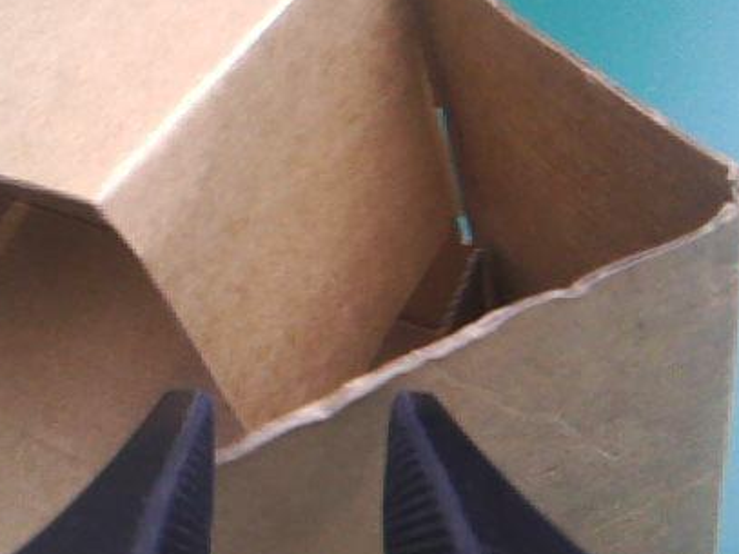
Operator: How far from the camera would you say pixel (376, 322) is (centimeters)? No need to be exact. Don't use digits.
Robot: twenty-four centimetres
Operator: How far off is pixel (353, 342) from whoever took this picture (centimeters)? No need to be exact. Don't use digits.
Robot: twenty-three centimetres
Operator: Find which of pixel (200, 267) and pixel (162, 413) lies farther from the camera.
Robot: pixel (200, 267)
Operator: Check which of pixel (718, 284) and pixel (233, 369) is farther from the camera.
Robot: pixel (233, 369)
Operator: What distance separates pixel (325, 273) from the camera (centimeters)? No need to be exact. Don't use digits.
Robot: twenty-one centimetres
